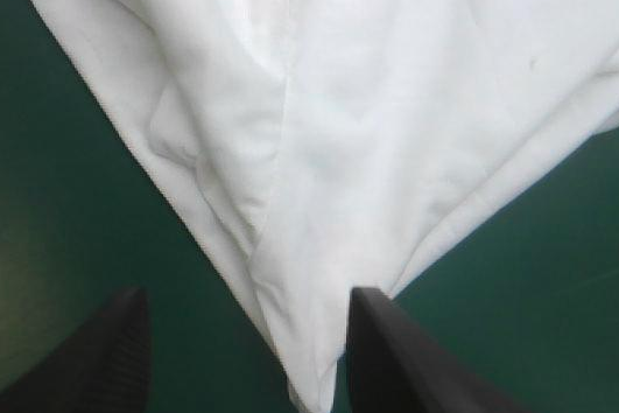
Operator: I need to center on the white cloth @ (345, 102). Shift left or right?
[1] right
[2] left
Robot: [1] right
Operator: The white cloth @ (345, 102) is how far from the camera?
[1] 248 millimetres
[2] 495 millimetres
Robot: [1] 248 millimetres
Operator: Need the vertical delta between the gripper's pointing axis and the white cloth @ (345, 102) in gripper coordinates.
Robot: 14 millimetres up.
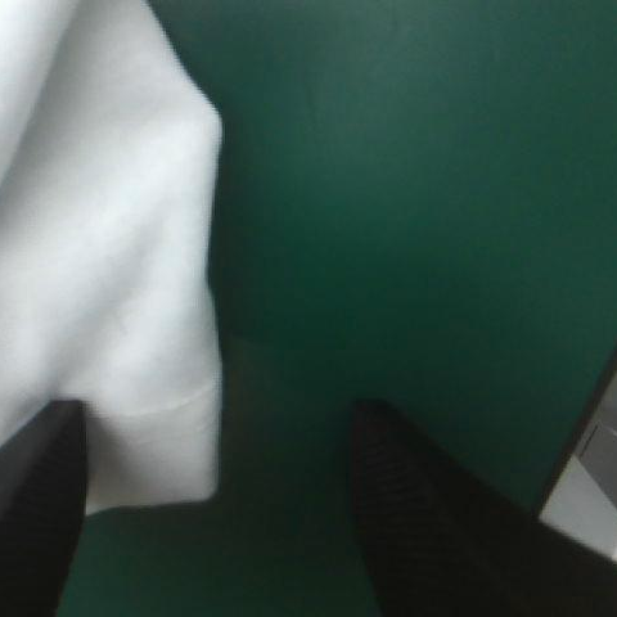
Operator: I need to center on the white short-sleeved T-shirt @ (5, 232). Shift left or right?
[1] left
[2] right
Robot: [1] left
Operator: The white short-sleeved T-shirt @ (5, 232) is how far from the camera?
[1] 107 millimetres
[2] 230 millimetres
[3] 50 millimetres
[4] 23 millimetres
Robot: [1] 107 millimetres
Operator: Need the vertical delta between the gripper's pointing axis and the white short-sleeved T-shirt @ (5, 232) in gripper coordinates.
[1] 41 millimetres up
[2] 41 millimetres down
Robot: [1] 41 millimetres up
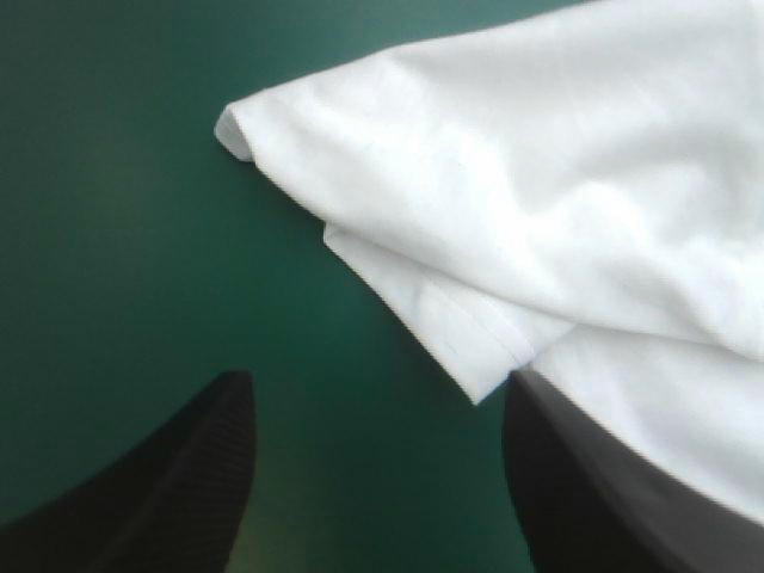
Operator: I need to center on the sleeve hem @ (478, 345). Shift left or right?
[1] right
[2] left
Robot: [1] right
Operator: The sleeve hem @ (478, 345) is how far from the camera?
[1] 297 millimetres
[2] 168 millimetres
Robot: [2] 168 millimetres
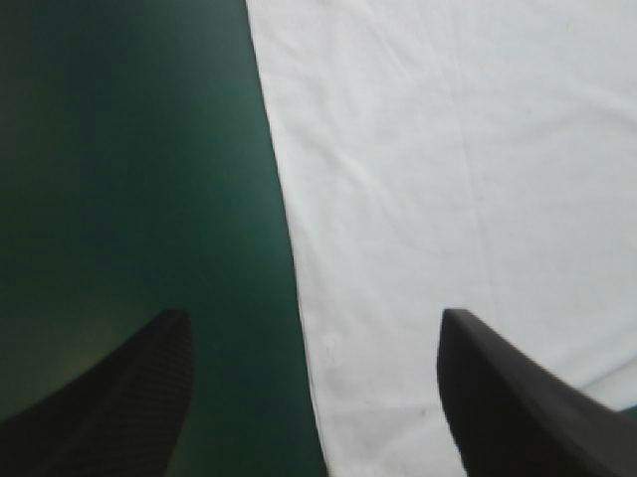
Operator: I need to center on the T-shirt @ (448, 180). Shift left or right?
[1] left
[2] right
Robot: [2] right
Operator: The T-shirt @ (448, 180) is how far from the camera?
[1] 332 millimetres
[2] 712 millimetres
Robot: [1] 332 millimetres
